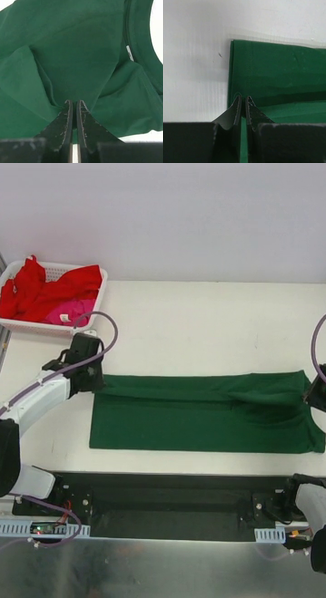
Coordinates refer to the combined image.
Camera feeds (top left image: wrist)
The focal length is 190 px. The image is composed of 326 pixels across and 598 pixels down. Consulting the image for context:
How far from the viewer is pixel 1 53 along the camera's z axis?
0.322 metres

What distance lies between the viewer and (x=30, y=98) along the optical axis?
0.997 feet

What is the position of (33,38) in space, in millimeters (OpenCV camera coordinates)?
(-75, -66, 298)

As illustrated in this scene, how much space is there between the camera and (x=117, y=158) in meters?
0.031

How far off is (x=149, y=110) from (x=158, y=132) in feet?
0.141

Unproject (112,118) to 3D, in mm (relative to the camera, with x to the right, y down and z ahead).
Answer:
(47, 57, 297)

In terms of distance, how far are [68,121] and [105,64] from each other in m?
0.188

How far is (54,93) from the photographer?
11.97 inches

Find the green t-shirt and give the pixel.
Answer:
(66,35)

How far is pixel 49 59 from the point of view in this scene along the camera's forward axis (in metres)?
0.302

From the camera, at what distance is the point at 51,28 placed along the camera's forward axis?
28.5cm

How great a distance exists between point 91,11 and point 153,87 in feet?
0.436

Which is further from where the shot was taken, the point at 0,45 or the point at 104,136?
the point at 0,45

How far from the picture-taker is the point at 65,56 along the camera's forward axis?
29.4 centimetres

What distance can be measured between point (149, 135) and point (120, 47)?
140 millimetres

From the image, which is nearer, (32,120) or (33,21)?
(33,21)

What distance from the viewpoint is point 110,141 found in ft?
0.244

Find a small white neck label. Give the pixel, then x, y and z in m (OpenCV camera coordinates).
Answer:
(129, 52), at (0.067, -0.040, 0.272)

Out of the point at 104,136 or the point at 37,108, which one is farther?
the point at 37,108
